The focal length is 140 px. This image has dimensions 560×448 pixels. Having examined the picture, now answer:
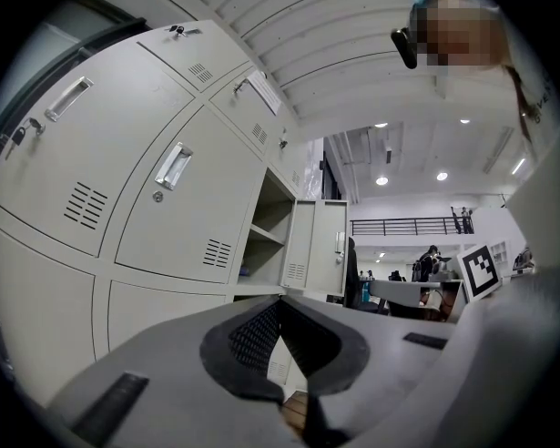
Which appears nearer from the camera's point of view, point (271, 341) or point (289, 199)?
point (271, 341)

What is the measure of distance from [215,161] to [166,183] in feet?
0.46

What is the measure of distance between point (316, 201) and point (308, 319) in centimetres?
62.4

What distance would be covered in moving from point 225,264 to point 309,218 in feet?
1.44

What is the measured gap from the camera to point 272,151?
535 millimetres

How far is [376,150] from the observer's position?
13.076 feet

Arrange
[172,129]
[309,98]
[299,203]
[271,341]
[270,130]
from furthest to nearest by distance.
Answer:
[309,98], [299,203], [270,130], [172,129], [271,341]

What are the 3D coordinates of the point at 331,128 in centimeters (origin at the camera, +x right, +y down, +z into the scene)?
(62.6, -115.1, 141.5)

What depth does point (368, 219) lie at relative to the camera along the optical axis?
18.918 feet

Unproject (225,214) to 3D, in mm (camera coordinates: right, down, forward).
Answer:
(-145, -26, 350)

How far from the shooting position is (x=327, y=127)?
141.2cm

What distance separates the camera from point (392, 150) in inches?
144.30

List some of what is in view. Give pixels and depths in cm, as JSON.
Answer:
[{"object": "closed door", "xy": [172, 165], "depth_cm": 23.5}]

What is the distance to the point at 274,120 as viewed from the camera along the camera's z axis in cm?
55.2

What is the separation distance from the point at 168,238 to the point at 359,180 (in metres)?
6.76

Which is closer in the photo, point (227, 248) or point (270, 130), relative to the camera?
point (227, 248)

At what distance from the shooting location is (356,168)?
5013 mm

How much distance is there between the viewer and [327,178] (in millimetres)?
4564
